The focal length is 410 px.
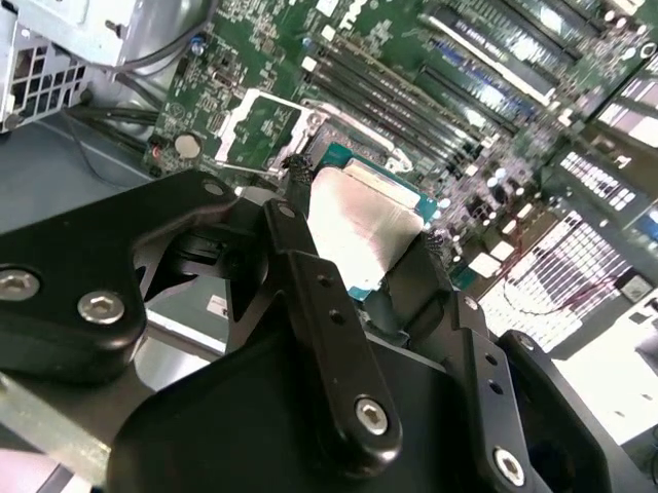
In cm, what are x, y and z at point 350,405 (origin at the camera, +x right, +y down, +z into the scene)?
(0.3, 2.4, 6.2)

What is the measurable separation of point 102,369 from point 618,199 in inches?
11.41

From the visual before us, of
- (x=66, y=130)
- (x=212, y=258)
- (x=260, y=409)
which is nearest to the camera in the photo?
(x=260, y=409)

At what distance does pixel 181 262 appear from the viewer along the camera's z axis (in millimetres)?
99

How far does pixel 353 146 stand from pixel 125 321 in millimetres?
284

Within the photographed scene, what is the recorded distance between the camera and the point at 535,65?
0.945 feet

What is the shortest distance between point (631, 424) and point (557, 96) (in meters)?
0.467

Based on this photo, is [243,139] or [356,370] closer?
[356,370]

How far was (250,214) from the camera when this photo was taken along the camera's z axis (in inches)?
4.38

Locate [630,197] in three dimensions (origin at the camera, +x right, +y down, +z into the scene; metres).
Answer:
(0.182, -0.028, 0.242)

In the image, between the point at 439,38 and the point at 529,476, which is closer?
the point at 529,476

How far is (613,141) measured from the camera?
27.2 centimetres

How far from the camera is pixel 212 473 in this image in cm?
5.2

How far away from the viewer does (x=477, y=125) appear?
0.312 metres

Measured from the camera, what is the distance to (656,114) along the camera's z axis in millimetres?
253

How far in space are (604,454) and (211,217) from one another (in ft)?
0.321

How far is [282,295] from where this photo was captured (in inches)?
3.40

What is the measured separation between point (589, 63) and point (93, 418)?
0.355 m

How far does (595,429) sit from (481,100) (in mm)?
269

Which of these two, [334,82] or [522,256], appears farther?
[522,256]

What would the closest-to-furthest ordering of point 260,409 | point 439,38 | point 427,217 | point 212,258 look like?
1. point 260,409
2. point 212,258
3. point 427,217
4. point 439,38

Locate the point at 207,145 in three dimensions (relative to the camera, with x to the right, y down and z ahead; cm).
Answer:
(-9.8, -8.1, 33.3)

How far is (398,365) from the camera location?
0.085m
